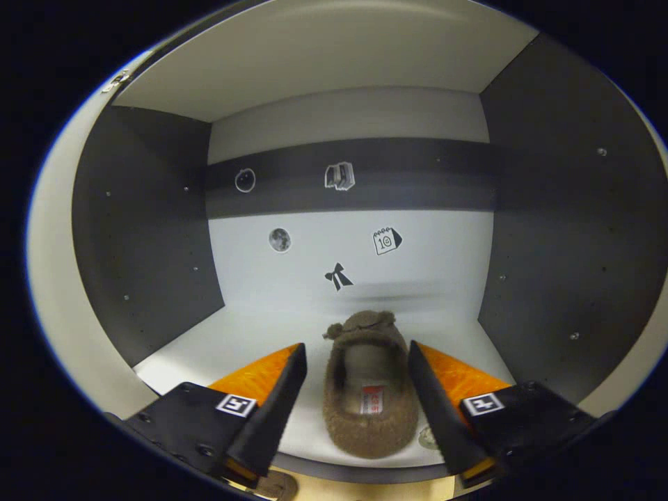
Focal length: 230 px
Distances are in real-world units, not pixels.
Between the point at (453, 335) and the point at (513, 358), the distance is 11 centimetres.
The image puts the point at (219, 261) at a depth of 39 centimetres.
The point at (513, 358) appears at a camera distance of 16 centimetres.
